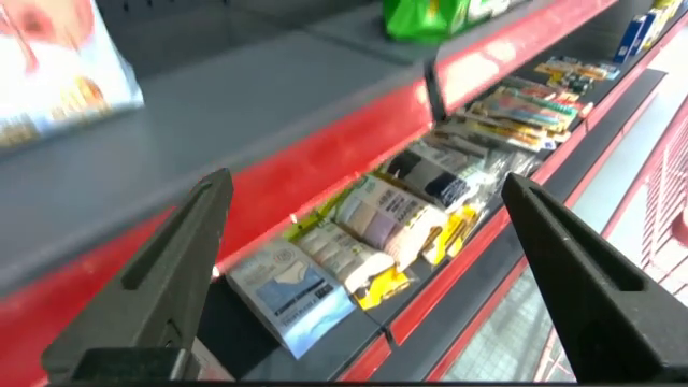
### Tell me how far into the scene the white pack @ (59, 74) sits, measured from the camera.
20.4 cm.

### Estimate the camera's range to the red-edged shelf @ (321, 140).
21.8 cm.

### Who's farther from the camera here, the surface at (198, 130) or the surface at (428, 199)?
The surface at (428, 199).

### the camera and the surface at (203, 204) less than 7 cm apart?
No.

